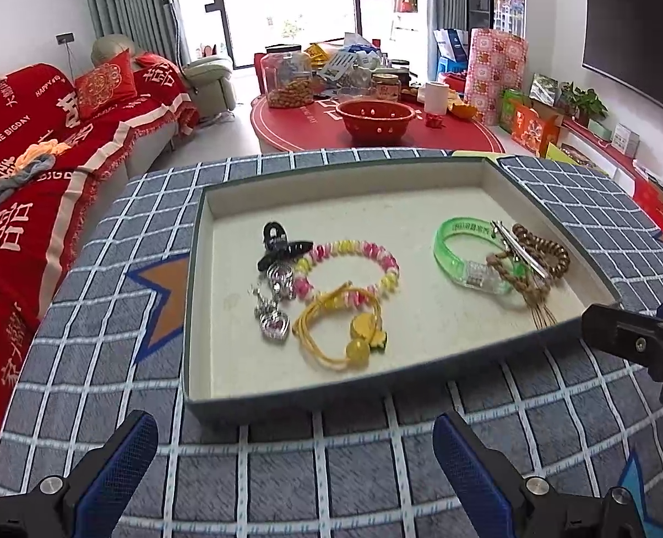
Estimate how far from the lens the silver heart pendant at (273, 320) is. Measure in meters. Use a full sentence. Looking through the camera, the silver heart pendant at (273, 320) is about 0.205 m away.
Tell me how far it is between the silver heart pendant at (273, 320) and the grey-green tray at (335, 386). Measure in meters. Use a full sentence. Taking depth into account, the silver heart pendant at (273, 320) and the grey-green tray at (335, 386) are 0.074 m apart.
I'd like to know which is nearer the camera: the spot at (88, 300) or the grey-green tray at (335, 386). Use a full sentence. Between the spot at (88, 300) and the grey-green tray at (335, 386), the one that comes first in depth is the grey-green tray at (335, 386).
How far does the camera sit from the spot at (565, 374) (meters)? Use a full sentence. The distance between the lens and the spot at (565, 374) is 0.176 m.
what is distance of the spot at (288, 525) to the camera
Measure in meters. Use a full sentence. From where the picture was taken, the spot at (288, 525) is about 0.122 m away.
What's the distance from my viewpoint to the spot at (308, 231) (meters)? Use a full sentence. The z-distance from the camera to the spot at (308, 231) is 0.279 m.
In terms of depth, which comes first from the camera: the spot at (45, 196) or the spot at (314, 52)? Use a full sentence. Of the two, the spot at (45, 196) and the spot at (314, 52), the one nearest the camera is the spot at (45, 196).
